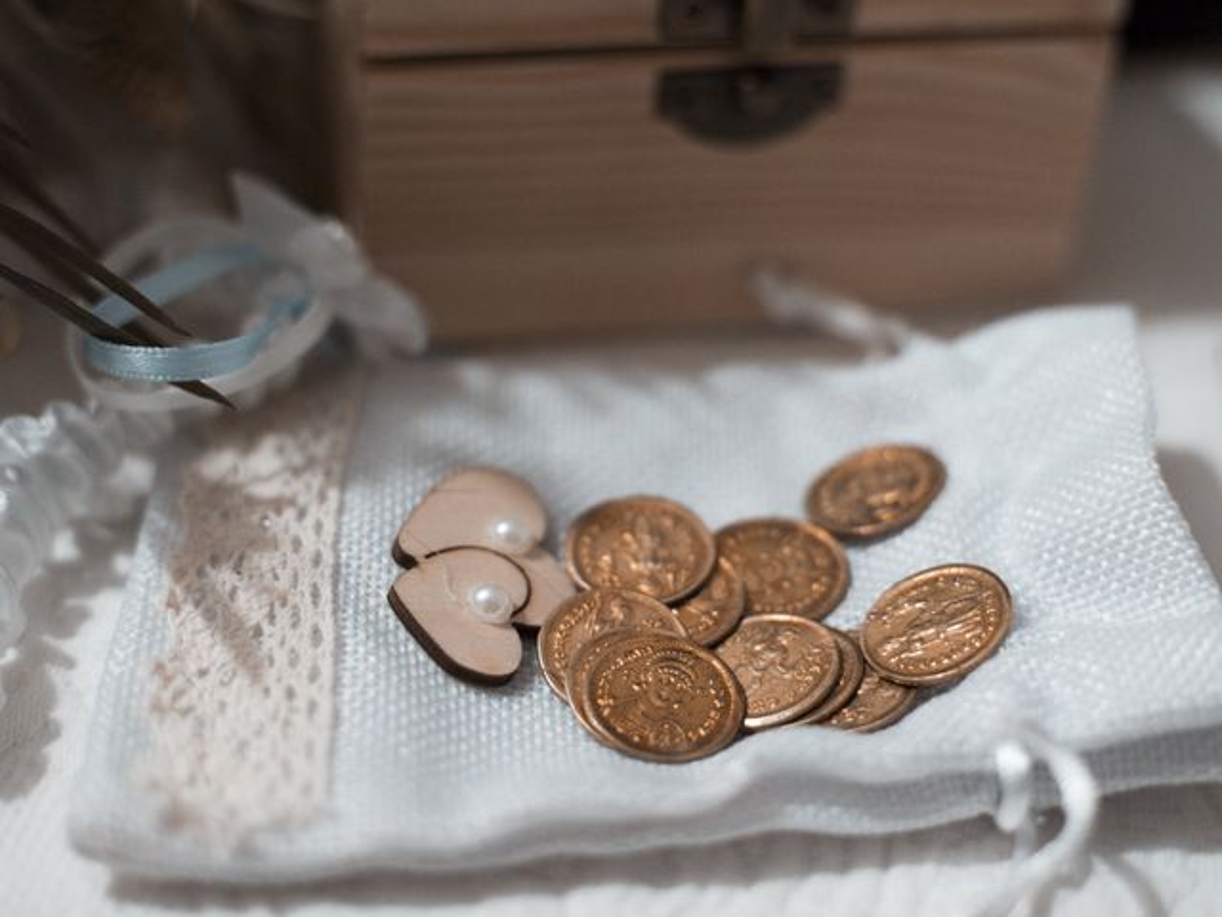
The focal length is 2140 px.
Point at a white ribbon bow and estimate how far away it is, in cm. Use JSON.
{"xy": [333, 268], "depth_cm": 33.8}
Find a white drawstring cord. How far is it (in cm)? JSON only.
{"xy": [829, 314], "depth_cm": 37.3}
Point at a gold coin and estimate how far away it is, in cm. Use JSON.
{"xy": [663, 698], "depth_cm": 29.5}
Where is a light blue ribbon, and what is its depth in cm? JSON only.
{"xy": [191, 352], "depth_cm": 31.1}
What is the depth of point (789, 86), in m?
0.360
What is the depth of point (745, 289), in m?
0.383
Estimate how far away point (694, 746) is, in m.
0.291
